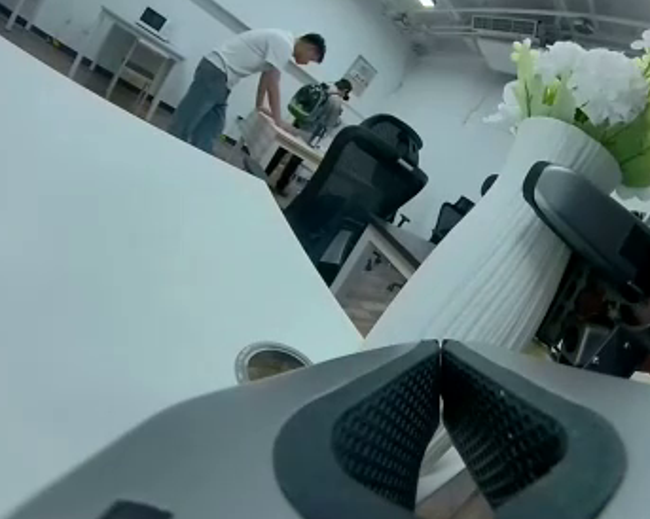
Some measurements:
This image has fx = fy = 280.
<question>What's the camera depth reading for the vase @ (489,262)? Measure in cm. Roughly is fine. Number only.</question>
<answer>13</answer>
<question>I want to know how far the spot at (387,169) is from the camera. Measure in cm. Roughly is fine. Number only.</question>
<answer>103</answer>
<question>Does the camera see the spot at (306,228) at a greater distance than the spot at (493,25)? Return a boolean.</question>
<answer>False</answer>
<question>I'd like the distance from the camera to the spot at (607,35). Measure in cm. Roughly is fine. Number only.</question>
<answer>124</answer>
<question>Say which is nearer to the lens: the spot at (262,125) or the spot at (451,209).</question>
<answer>spot at (262,125)</answer>
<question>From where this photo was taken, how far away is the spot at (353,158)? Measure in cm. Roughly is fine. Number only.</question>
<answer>97</answer>
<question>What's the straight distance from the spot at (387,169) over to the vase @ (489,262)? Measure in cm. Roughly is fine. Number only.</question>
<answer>97</answer>
